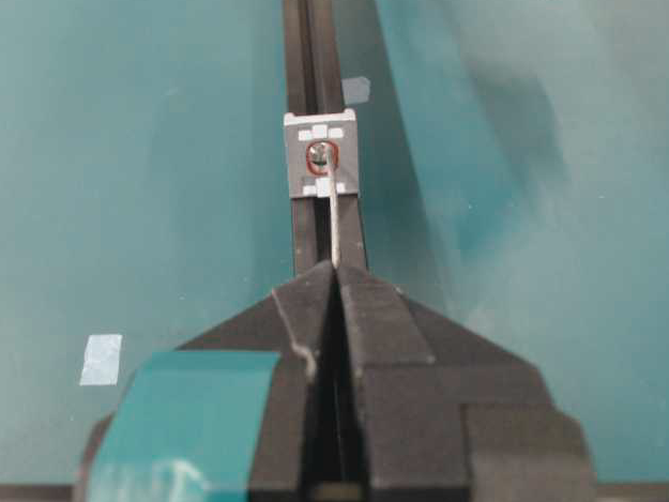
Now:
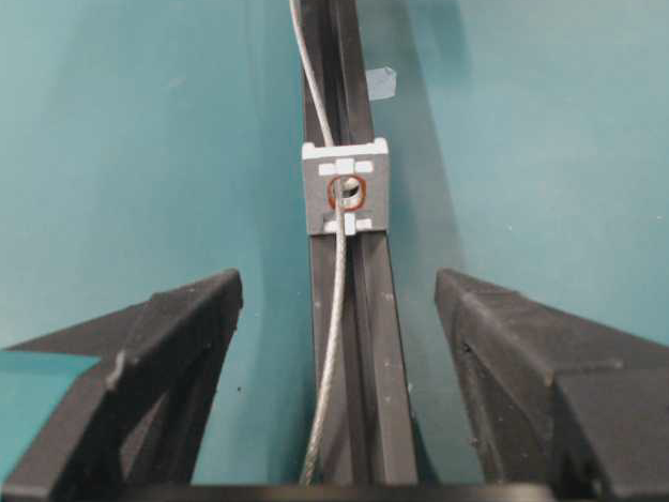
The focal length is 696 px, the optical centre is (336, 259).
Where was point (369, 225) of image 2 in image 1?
[342, 188]
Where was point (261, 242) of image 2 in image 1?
[250, 221]
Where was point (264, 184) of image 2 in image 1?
[252, 173]
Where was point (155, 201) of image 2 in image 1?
[155, 188]
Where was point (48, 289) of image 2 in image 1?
[59, 261]
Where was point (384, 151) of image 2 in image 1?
[353, 118]
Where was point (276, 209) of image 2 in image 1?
[263, 194]
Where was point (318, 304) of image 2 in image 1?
[299, 251]
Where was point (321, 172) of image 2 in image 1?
[300, 138]
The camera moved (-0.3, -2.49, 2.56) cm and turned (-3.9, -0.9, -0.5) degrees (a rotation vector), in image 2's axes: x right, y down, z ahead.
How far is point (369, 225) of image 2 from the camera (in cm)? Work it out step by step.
In image 1: (342, 188)
Lens distortion: small
Without the rotation = (342, 188) rotated by (3.9, 0.9, 0.5) degrees = (354, 140)
Disparity in y = 140 - 225 = -85 px
Pixels from centre = 140 - 259 = -119 px
Depth = (focal length * move down - pixels from centre * move ahead) / disparity = (696 * (-2.49) - (-119) * 2.56) / (-85) = (-1733.04 - (-304.64)) / (-85) = -1428.4 / (-85) = 16.8 cm
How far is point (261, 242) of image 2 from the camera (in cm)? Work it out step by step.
In image 1: (250, 221)
Lens distortion: small
Without the rotation = (250, 221) rotated by (3.9, 0.9, 0.5) degrees = (261, 173)
Disparity in y = 173 - 242 = -69 px
Pixels from centre = 173 - 259 = -86 px
Depth = (focal length * move down - pixels from centre * move ahead) / disparity = (696 * (-2.49) - (-86) * 2.56) / (-69) = (-1733.04 - (-220.16)) / (-69) = -1512.88 / (-69) = 21.9 cm
